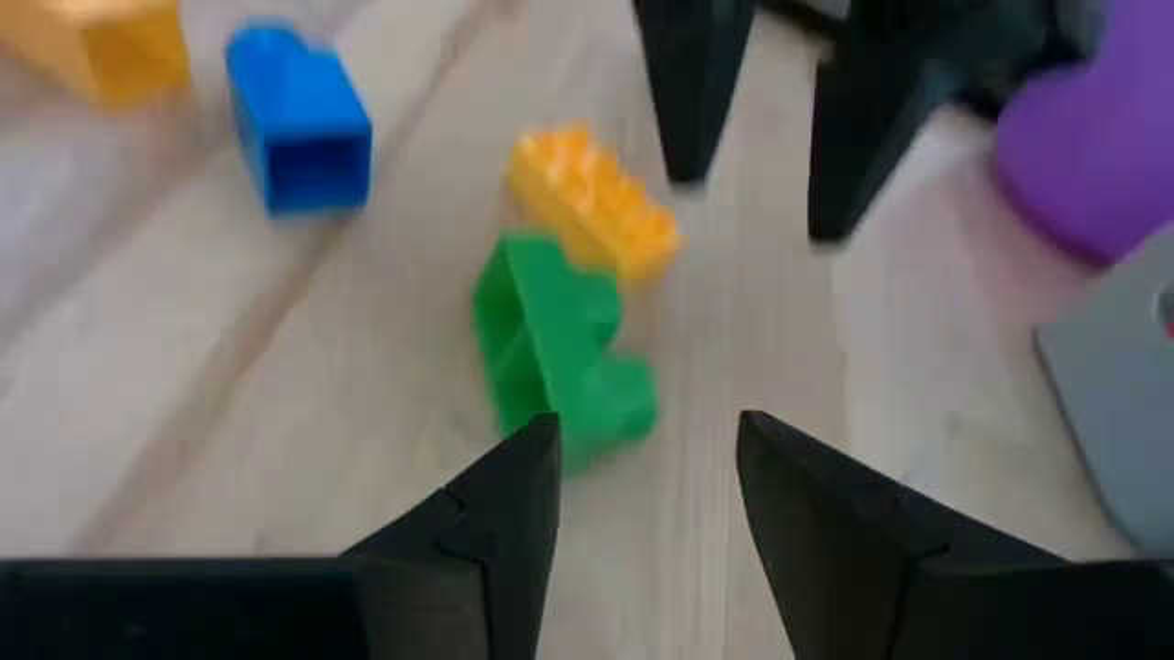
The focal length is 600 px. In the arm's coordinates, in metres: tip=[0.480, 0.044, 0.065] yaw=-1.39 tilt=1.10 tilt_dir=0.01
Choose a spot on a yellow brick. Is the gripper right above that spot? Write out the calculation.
Yellow brick: at (589, 202)
Where the gripper would land: (554, 552)
Offset right in the picture ≈ -0.001 m
Offset up in the picture ≈ 0.110 m
Picture right, in the arm's axes = (cos(yaw), sin(yaw)) = (cos(-1.39), sin(-1.39)) = (0.180, -0.984)
Picture up, in the arm's axes = (-sin(yaw), cos(yaw)) = (0.984, 0.180)
Move = offset right × picture right + offset up × picture up = -0.001 × (0.180, -0.984) + 0.110 × (0.984, 0.180) = (0.108, 0.021) m
Target = tip + move = (0.480, 0.044) + (0.108, 0.021) = (0.588, 0.065) m
Length of the move = √(0.108² + 0.021²) = 0.110 m
Lined up (within 0.02 m)? 0.110 ≥ 0.02, so no
